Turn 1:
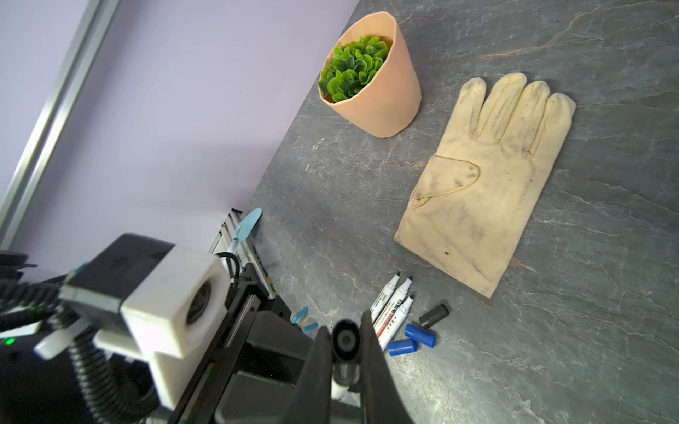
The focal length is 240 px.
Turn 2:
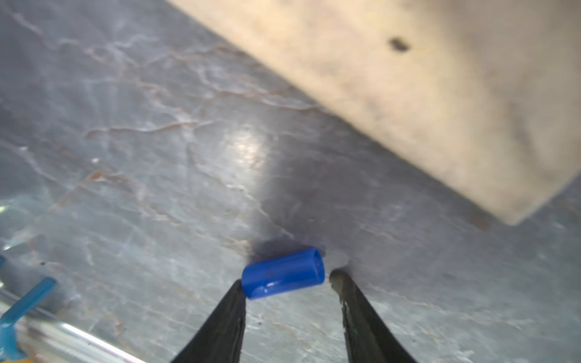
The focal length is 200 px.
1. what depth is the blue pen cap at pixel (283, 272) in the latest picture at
It's about 8.3 centimeters away.
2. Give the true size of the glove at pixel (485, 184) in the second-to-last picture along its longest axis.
That's around 23.4 centimeters.
